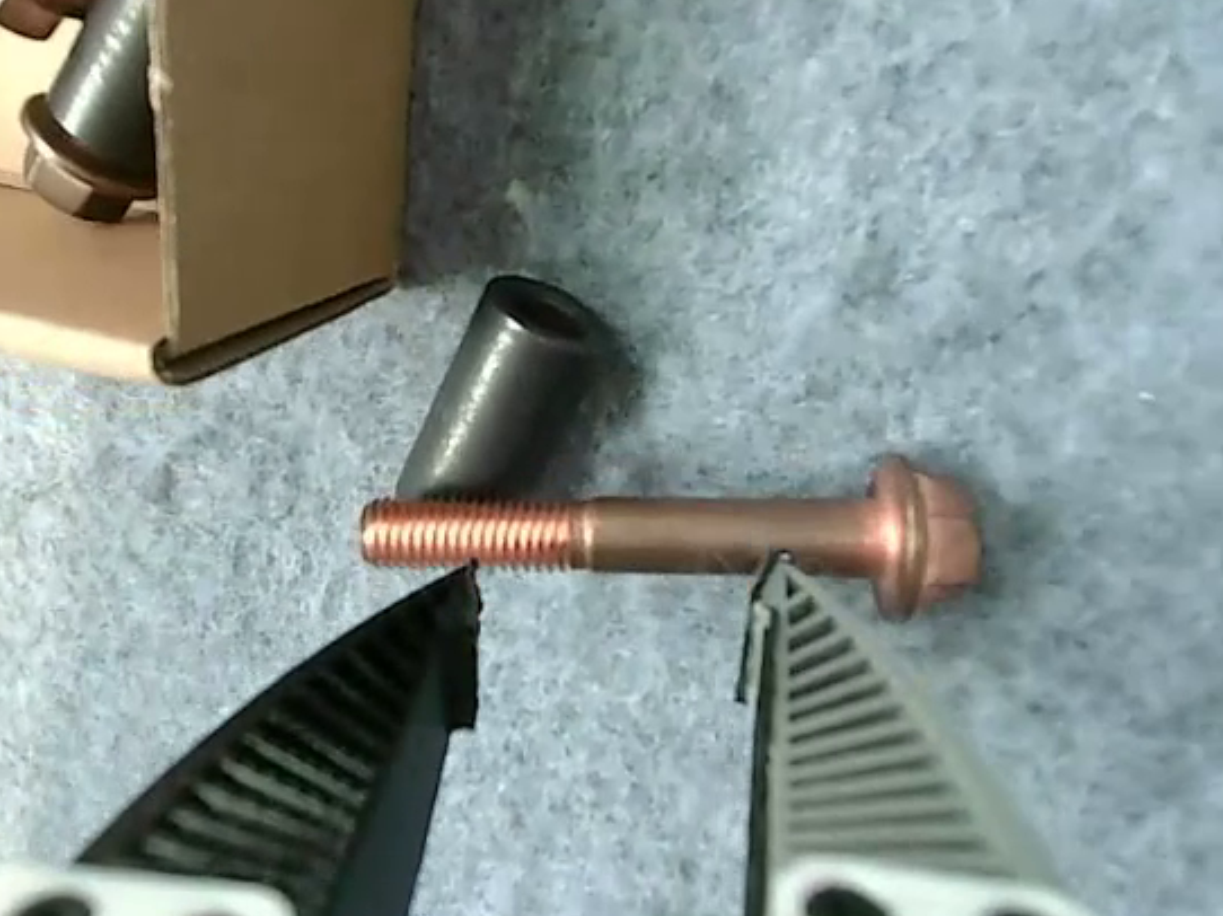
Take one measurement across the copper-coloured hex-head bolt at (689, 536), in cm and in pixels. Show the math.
True span ≈ 7.6 cm
Edge pixels: (362, 536), (978, 536)
Apparent span = 978 - 362 = 616 px
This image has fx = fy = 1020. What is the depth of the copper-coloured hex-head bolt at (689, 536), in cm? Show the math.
Depth = focal length * true span / apparent span = 1020 * 7.6 / 616 = 12.6 cm
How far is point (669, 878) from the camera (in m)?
0.164
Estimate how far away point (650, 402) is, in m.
0.138
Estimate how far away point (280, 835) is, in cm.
8.7
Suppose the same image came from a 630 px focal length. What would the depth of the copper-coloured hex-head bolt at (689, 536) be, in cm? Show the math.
Depth = focal length * true span / apparent span = 630 * 7.6 / 616 = 7.8 cm
